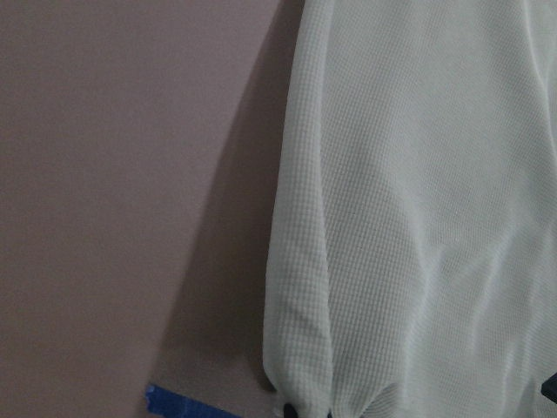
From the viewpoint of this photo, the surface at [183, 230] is 17 centimetres away.
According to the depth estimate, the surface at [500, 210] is 27 centimetres from the camera.
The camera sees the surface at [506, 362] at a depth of 26 centimetres.
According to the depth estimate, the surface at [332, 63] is 21 centimetres from the camera.
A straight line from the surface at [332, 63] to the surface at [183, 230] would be 12 centimetres long.
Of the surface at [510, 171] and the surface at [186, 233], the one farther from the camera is the surface at [510, 171].
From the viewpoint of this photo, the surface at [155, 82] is 17 centimetres away.
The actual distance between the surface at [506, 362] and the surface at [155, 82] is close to 27 centimetres.
